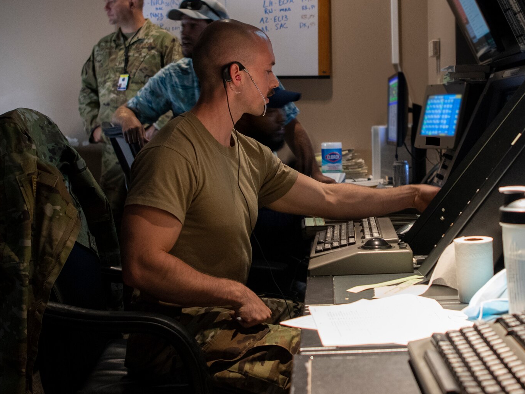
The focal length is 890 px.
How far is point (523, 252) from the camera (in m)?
1.500
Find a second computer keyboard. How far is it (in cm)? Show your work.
Position in the image: (358, 249)
Opposite edges: (311, 249), (409, 248)
Span in pixels = √((409 - 311)² + (249 - 248)²) = 98 px
True span ≈ 22.7 cm
Distance from the camera = focal length × true span / span in pixels = 890 × 22.7 / 98 = 206.2 cm
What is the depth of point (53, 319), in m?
1.791
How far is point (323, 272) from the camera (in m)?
2.006
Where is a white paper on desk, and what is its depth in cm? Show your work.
Position in the image: (383, 321)
Opposite edges: (317, 325), (465, 316)
Span in pixels = √((465 - 317)² + (325 - 316)²) = 148 px
True span ≈ 27.0 cm
Distance from the camera = focal length × true span / span in pixels = 890 × 27.0 / 148 = 162.4 cm
